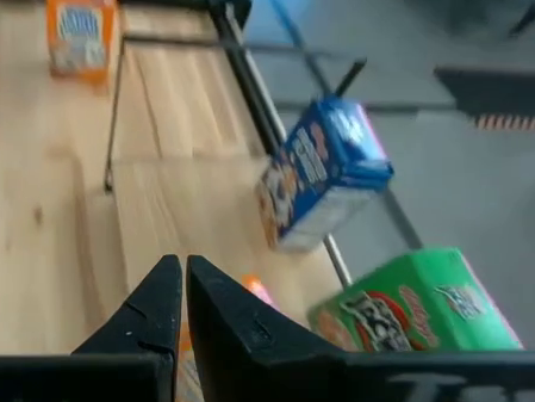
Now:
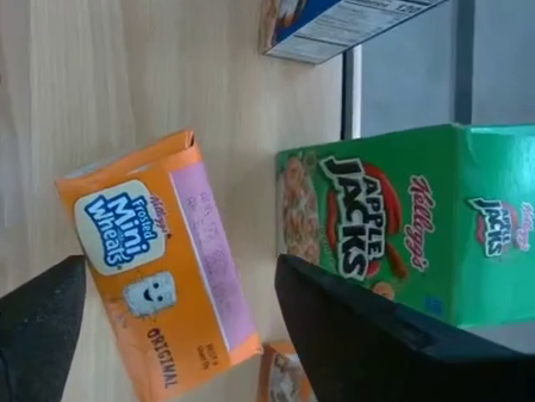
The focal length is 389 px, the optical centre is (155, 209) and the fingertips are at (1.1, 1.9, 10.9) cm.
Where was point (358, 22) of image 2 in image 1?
[326, 218]
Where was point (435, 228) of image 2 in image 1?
[429, 314]
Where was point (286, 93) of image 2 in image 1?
[297, 274]
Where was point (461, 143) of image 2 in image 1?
[414, 260]
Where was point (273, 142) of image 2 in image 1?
[301, 306]
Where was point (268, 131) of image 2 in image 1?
[295, 300]
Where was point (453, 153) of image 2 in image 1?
[413, 265]
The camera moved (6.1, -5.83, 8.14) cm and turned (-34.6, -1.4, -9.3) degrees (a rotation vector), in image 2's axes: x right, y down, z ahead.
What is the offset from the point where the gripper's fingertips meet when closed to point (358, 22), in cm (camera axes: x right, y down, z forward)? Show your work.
Match in image 1: (326, 218)
Lens distortion: small, but the point shifts too little to triangulate reliably
Depth ≈ 18.3 cm
Right of the camera ≈ 9.7 cm
Down from the camera ≈ -8.9 cm
From the fingertips = (right, down, depth) − fingertips = (9.7, -8.9, 18.3) − (1.1, 1.9, 10.9) = (8.6, -10.8, 7.4) cm
Would the fingertips close on that exact spot? no
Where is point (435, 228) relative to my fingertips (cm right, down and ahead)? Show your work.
Match in image 1: (429, 314)
Lens distortion: small
Corrected for the turn = (429, 314) rotated by (34.6, 1.4, 9.3) degrees = (439, 118)
Parallax in y = 118 − 228 = -110 px
Pixels from centre = 118 − 209 = -91 px
Depth = (focal length × move down − pixels from centre × move ahead) / parallax = (389 × (-5.83) − (-91) × 8.14) / (-110) = (-2267.87 − (-740.74)) / (-110) = -1527.13 / (-110) = 13.9 cm
Right of the camera ≈ 10.2 cm
Down from the camera ≈ 0.7 cm
From the fingertips = (right, down, depth) − fingertips = (10.2, 0.7, 13.9) − (1.1, 1.9, 10.9) = (9.1, -1.2, 3.0) cm
Would the fingertips close on that exact spot? no
